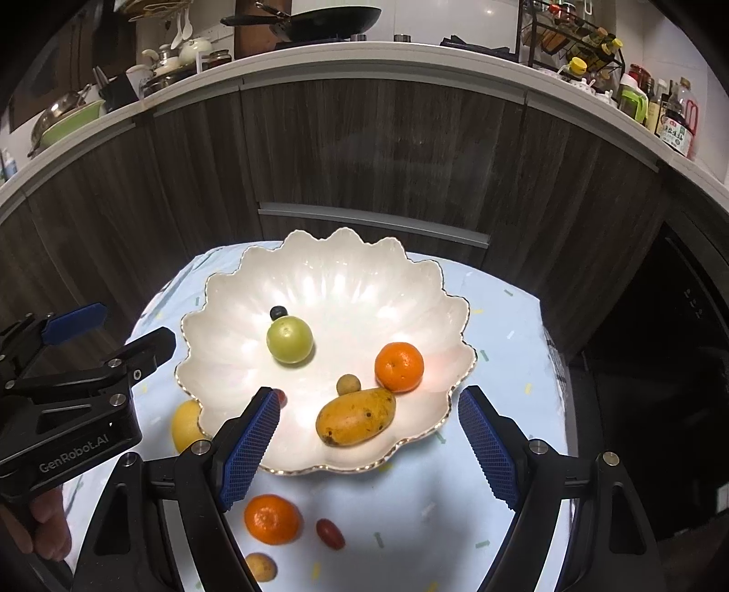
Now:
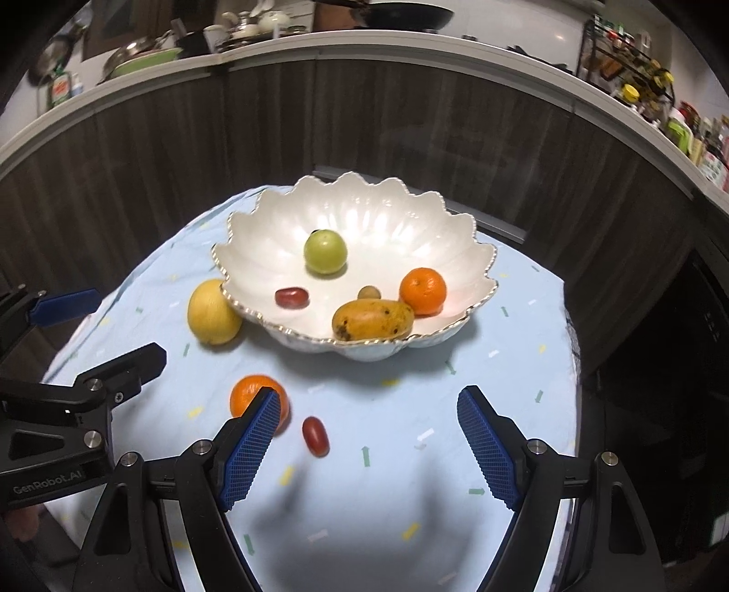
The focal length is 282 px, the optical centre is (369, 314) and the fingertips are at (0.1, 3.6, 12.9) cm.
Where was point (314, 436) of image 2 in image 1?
[328, 535]
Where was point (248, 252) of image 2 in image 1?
[211, 356]
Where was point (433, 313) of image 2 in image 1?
[413, 387]
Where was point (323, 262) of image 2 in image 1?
[291, 354]
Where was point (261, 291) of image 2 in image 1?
[235, 398]
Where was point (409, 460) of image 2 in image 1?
[417, 532]
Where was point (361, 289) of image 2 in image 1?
[338, 381]
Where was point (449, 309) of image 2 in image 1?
[429, 379]
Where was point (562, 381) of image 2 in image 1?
[551, 420]
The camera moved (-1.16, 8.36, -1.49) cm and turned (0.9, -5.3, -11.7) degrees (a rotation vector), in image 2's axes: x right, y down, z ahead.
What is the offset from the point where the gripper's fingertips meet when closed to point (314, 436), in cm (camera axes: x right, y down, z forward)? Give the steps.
Same point in image 1: (328, 535)
Lens distortion: too large to triangulate
Depth by eye ~ 18.5 cm
Right of the camera ~ -3.9 cm
Down from the camera ~ 8.7 cm
Offset = (right, down, depth) - fingertips = (-3.9, 8.7, 18.5) - (0.1, 3.6, 12.9) = (-4.0, 5.1, 5.6) cm
Between the fingers? no
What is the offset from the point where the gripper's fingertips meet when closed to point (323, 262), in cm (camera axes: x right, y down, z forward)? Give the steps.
Same point in image 1: (291, 354)
Lens distortion: small
Corrected for the turn = (291, 354) rotated by (-0.9, 5.3, 11.7) degrees = (311, 344)
Disparity in y = 344 - 262 = 82 px
Pixels from centre = 344 - 314 = 30 px
Depth = (focal length * move down - pixels from centre * move ahead) / disparity = (282 * 8.36 - 30 * (-1.49)) / 82 = (2357.52 - (-44.7)) / 82 = 2402.22 / 82 = 29.3 cm
Right of the camera = (x - centre x) * depth / focal length = (323 - 369) * 29.3 / 282 = -4.8 cm
Down from the camera = (y - centre y) * depth / focal length = (262 - 314) * 29.3 / 282 = -5.4 cm
Offset = (right, down, depth) - fingertips = (-4.8, -5.4, 29.3) - (0.1, 3.6, 12.9) = (-4.9, -9.0, 16.4) cm
Between the fingers? no
